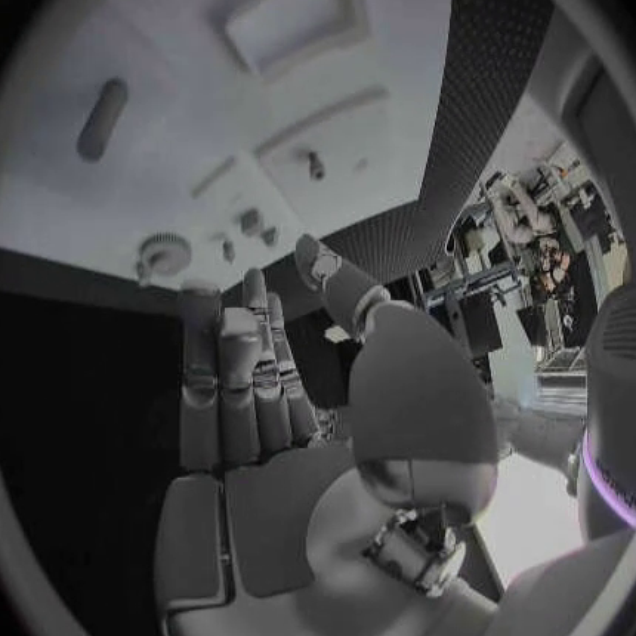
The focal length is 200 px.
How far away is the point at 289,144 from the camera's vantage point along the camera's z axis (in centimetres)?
13.4

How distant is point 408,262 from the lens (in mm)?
513

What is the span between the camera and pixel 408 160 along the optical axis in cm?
17.8

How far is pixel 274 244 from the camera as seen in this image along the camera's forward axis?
0.741 ft

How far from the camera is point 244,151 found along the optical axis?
132mm

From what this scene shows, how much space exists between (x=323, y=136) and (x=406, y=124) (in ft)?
0.258

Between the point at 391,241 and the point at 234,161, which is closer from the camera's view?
the point at 234,161

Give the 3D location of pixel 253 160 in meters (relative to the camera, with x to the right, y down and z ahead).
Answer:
(-0.055, -0.106, 0.142)

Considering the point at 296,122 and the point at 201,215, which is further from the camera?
the point at 201,215

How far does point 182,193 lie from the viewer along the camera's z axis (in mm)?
139

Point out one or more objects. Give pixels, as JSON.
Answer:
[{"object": "board", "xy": [182, 64]}]

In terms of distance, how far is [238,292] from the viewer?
37.9 cm

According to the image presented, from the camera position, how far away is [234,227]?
0.206 metres

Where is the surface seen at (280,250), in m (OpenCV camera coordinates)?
(-0.057, -0.082, 0.291)

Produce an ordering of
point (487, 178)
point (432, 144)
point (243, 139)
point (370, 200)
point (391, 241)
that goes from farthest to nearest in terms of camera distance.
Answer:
1. point (487, 178)
2. point (391, 241)
3. point (370, 200)
4. point (432, 144)
5. point (243, 139)

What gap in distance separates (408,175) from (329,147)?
0.379 ft

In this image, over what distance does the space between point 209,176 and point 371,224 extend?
23.8 centimetres

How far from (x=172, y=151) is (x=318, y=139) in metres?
0.114
